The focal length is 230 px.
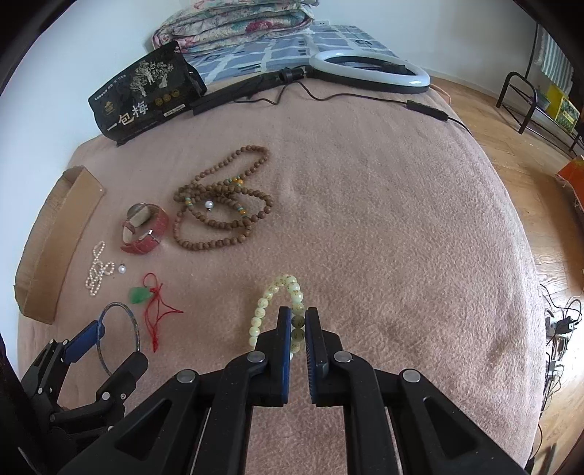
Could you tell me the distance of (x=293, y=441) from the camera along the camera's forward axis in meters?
0.120

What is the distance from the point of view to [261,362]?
0.069 meters

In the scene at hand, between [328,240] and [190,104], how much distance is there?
1.104 ft

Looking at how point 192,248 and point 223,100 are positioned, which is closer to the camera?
point 192,248

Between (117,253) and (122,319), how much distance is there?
0.273 ft

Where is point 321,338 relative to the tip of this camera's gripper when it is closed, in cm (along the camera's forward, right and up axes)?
(-4.6, 0.9, 0.3)

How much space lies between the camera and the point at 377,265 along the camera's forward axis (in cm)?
16.6

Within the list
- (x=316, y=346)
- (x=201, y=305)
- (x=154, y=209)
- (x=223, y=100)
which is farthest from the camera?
(x=223, y=100)

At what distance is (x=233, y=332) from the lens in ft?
0.521

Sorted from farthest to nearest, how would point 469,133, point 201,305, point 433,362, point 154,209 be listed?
point 469,133, point 154,209, point 201,305, point 433,362

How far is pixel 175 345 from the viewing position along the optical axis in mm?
158

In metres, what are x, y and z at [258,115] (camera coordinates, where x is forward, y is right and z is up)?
(0.278, -0.051, 0.201)

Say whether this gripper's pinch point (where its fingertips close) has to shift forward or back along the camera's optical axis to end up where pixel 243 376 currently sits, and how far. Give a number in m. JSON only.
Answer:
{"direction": "back", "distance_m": 0.069}

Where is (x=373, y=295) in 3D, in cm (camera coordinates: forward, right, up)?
(15.7, 5.9, -3.1)

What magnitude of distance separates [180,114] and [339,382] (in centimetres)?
46.7

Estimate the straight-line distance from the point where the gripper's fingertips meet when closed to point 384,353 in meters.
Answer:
0.072

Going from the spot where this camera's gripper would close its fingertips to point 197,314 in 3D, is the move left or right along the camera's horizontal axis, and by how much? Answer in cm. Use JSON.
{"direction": "left", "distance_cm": 8.0}

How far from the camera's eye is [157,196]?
0.234 m

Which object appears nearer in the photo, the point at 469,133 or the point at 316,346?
the point at 316,346

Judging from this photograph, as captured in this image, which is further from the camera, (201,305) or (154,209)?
(154,209)

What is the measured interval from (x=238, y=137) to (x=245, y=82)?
5.88 inches

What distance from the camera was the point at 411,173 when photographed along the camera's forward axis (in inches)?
7.86

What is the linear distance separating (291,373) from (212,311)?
0.078m

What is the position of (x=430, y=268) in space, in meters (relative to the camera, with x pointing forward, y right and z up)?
(0.159, 0.111, -0.011)

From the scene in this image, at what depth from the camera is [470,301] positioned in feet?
0.467

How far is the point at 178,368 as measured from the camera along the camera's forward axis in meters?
0.150

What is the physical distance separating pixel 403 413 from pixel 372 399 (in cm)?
1.3
